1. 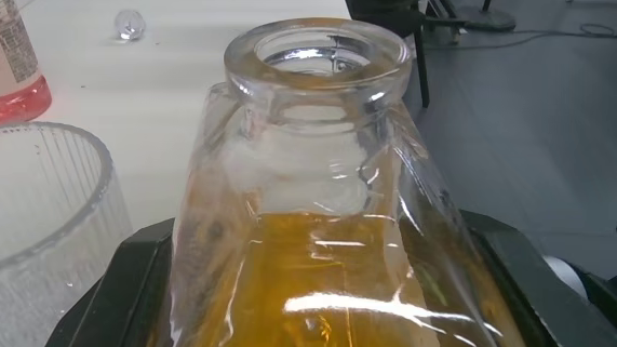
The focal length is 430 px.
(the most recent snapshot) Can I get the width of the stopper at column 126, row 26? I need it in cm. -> 3.1 cm.
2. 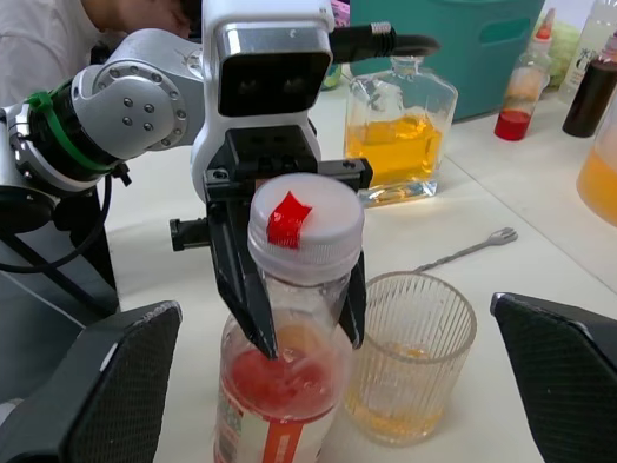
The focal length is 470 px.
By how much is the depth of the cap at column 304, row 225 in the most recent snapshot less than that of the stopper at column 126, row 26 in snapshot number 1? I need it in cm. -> 30.1 cm.
